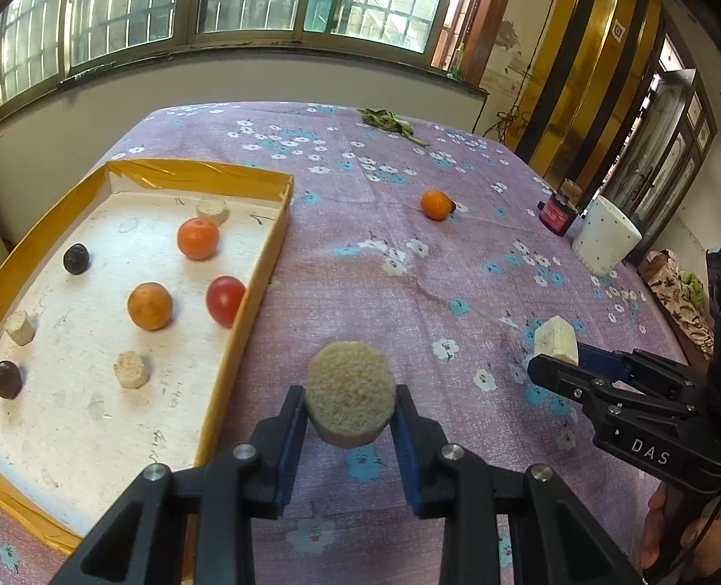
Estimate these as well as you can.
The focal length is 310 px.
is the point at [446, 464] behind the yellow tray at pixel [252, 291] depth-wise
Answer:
No.
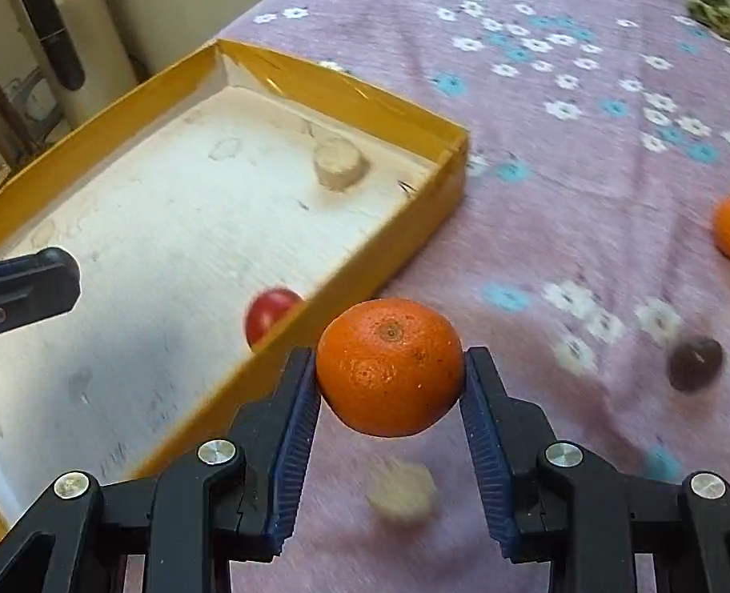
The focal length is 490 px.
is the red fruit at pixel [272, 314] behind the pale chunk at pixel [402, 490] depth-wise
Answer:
Yes.
